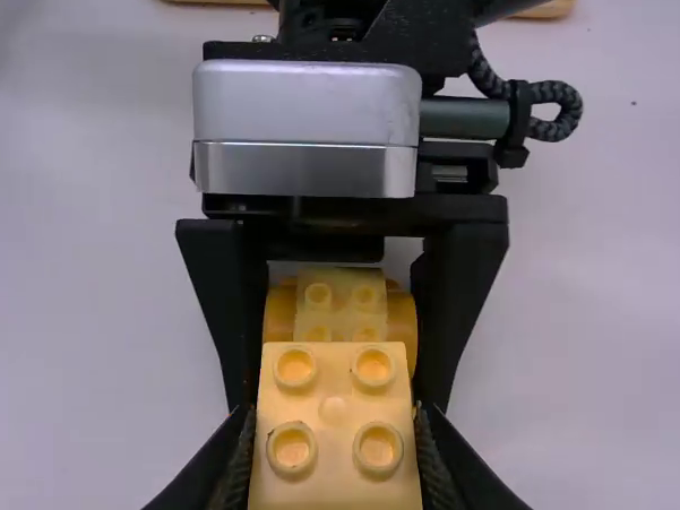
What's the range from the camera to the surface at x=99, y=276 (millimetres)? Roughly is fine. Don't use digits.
two hundred three millimetres
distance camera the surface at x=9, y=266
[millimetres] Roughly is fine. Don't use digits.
two hundred three millimetres
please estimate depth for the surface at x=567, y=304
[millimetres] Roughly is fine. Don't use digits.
two hundred eight millimetres
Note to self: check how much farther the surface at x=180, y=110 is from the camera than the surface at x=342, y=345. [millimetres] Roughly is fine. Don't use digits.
one hundred eighty-five millimetres
